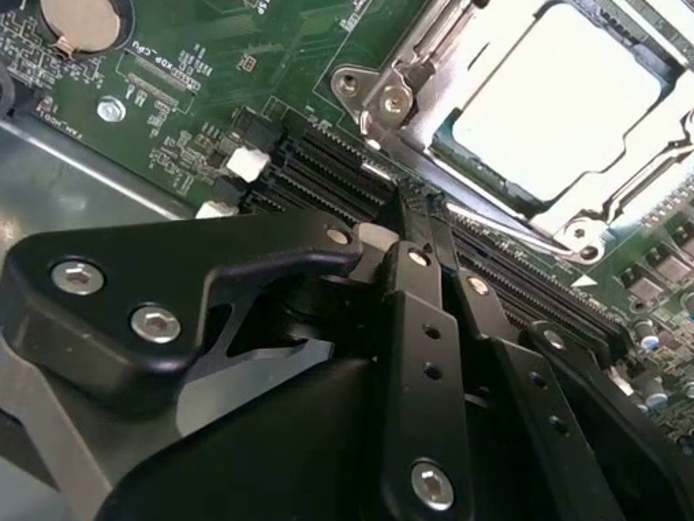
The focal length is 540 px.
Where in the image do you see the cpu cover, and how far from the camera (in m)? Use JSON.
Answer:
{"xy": [411, 69], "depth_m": 0.139}

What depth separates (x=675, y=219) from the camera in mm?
162

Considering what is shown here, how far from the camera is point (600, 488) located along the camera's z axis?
0.238 ft

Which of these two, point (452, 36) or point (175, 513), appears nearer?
point (175, 513)

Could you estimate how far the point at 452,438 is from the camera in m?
0.071

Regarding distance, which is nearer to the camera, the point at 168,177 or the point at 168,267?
the point at 168,267

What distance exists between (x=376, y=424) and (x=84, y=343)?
0.038 m

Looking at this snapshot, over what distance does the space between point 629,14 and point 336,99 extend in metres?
0.076

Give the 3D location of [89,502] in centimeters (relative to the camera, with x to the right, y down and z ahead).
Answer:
(-3.0, 2.8, 6.5)

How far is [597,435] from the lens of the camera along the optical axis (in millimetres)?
97

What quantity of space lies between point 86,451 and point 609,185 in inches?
5.68

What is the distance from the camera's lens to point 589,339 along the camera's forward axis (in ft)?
0.626

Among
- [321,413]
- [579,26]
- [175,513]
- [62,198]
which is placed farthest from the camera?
[62,198]

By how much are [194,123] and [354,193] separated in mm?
51

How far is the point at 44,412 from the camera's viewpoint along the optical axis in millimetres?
70

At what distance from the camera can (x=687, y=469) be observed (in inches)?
3.45

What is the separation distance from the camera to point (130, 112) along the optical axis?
0.159m

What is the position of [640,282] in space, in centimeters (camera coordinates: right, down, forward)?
(9.4, 0.7, 16.9)
